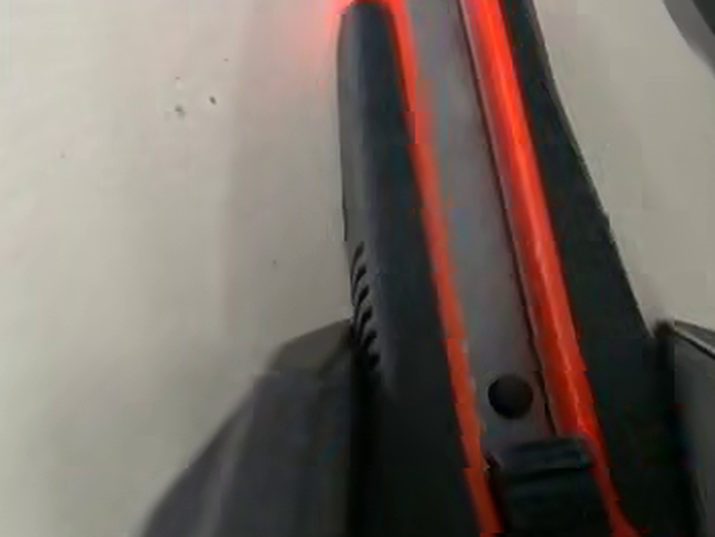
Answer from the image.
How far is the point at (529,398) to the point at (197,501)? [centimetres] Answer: 4.0 centimetres.
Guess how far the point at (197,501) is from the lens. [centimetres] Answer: 6.6 centimetres.
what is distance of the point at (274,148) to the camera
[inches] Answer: 4.7 inches.
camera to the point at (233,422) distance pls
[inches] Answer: 2.9 inches.
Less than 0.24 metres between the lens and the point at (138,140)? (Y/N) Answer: Y.
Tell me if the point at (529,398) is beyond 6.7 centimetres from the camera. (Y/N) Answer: Y.
